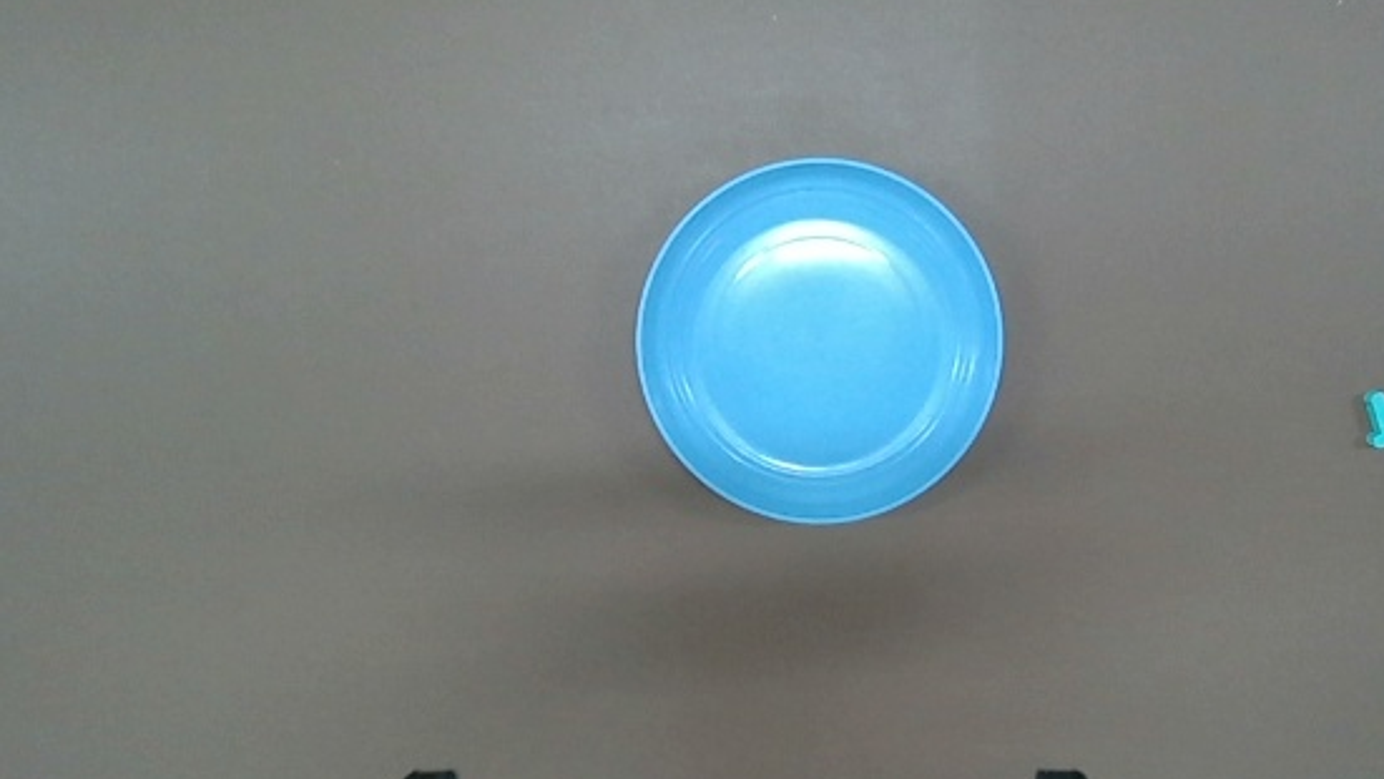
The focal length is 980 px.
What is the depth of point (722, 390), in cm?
54.2
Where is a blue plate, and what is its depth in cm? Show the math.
Location: (817, 322)
Edge pixels: (820, 159), (820, 521)
Size in the image = 521 − 159 = 362 px
True size ≈ 19.5 cm
Depth = focal length × true size ÷ size in the image = 980 × 19.5 ÷ 362 = 52.8 cm
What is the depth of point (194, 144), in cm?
52.1
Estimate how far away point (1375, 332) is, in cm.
55.9
